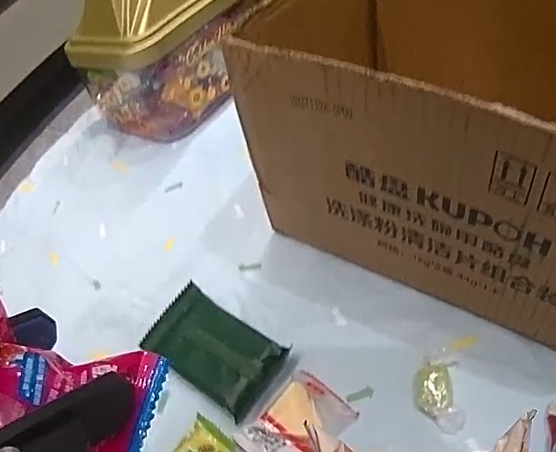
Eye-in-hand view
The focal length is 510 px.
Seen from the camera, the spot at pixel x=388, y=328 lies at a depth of 29 centimetres.
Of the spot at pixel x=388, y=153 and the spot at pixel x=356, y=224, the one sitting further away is the spot at pixel x=356, y=224.
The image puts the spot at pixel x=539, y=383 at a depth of 24 centimetres.
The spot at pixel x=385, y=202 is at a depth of 25 centimetres.
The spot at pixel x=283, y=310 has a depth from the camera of 31 centimetres.
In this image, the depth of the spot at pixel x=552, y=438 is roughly 22 centimetres.
